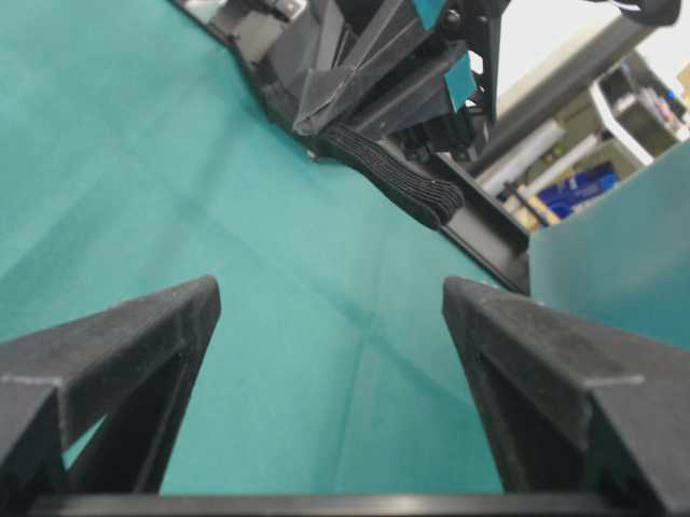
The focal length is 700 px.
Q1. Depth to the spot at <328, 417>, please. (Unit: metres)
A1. The depth is 0.507 metres.

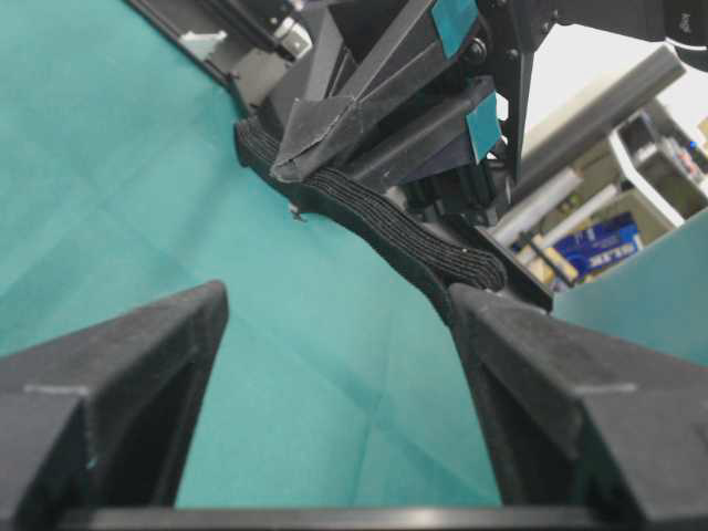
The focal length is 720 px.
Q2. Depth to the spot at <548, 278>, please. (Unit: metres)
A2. The depth is 2.615 metres.

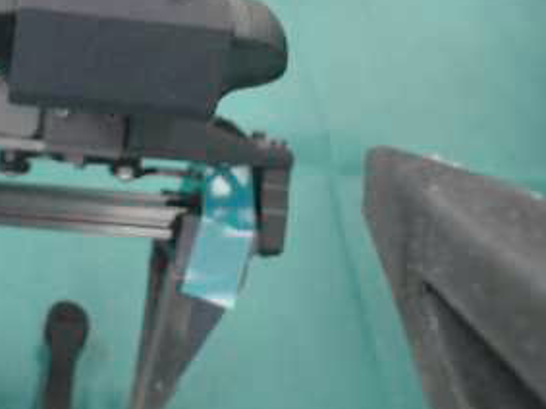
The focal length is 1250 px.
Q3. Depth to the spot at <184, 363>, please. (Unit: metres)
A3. The depth is 0.398 metres.

